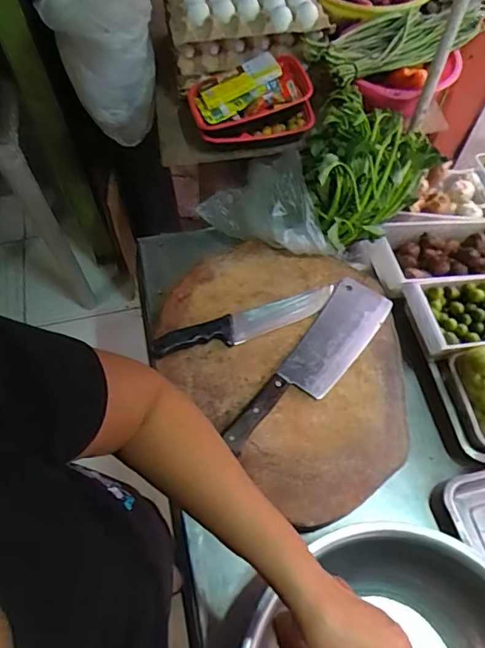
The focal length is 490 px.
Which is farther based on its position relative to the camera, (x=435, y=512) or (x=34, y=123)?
(x=34, y=123)

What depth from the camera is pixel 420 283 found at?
31.74 inches

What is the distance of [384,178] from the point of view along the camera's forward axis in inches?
31.04

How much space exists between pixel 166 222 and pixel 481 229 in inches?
31.58

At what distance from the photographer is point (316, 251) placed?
2.698 ft

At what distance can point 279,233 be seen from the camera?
2.643 ft

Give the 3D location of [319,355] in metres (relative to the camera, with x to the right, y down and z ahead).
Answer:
(0.119, 0.049, 0.755)

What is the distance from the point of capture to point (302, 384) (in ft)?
2.397

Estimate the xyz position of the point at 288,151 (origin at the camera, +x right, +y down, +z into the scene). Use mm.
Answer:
(85, -316, 895)

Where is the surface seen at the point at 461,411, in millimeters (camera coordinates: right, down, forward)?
(346, 138, 770)

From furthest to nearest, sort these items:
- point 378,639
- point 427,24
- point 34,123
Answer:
point 34,123 > point 427,24 > point 378,639

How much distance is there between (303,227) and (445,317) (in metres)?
0.271

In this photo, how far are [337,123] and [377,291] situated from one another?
0.286 m

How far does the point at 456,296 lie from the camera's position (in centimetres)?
81.1

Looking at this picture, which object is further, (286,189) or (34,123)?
(34,123)

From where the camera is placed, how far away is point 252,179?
910 millimetres

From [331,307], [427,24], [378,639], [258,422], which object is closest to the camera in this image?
[378,639]

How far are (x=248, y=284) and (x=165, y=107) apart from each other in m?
0.434

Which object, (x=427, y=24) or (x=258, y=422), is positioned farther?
(x=427, y=24)

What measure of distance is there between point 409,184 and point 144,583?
2.237 feet

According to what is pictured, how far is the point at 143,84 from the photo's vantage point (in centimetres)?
92.9

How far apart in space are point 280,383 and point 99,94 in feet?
2.136

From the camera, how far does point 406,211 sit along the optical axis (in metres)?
0.861
